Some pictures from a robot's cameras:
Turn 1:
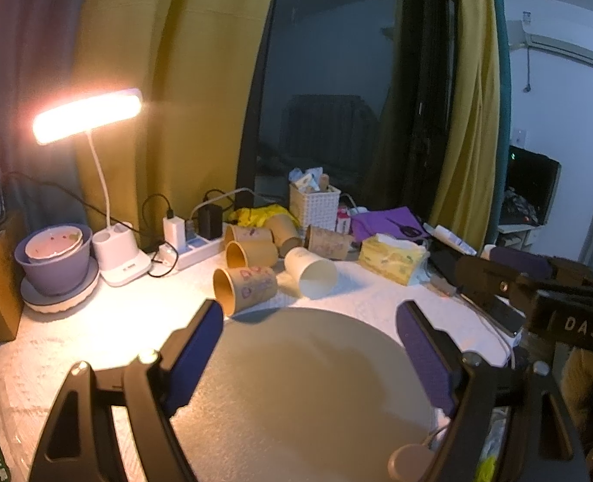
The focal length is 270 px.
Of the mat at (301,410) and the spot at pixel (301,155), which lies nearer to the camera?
The mat at (301,410)
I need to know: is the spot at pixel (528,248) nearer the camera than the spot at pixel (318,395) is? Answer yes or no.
No
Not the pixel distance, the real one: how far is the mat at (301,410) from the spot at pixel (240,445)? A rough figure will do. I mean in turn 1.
78 mm
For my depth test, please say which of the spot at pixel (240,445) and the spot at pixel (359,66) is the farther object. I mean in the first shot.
The spot at pixel (359,66)
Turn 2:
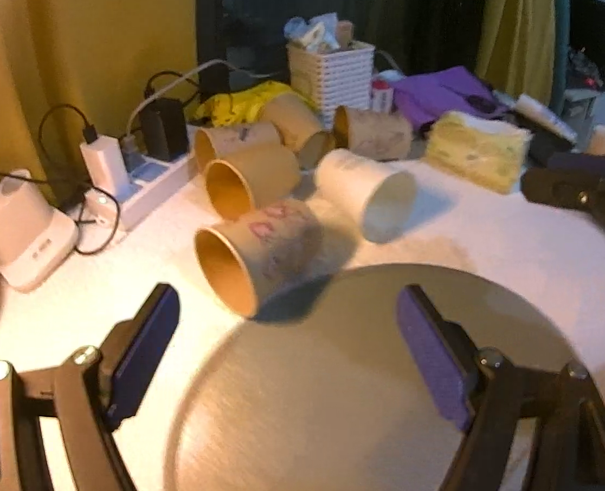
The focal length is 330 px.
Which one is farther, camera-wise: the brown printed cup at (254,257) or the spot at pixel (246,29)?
The spot at pixel (246,29)
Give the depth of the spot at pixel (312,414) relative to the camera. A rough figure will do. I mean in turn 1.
241 mm
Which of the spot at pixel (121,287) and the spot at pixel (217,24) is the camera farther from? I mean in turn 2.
The spot at pixel (217,24)
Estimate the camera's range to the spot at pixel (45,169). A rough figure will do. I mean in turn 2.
275 mm
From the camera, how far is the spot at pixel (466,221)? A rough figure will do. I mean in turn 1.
1026 mm
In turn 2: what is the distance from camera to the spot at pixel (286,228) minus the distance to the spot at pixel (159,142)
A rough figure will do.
-102 mm
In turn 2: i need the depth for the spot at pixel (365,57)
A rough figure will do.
404 mm
